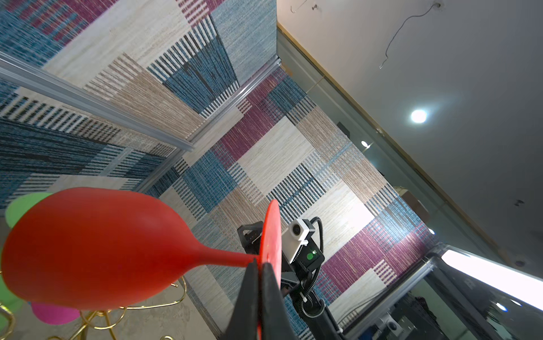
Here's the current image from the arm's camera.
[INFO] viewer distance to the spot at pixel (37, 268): 10.8cm.
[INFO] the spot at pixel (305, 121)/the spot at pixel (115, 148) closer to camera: The spot at pixel (115, 148).
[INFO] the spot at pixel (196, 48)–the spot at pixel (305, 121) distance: 51.2cm.
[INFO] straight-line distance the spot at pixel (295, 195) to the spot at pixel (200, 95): 54.5cm.
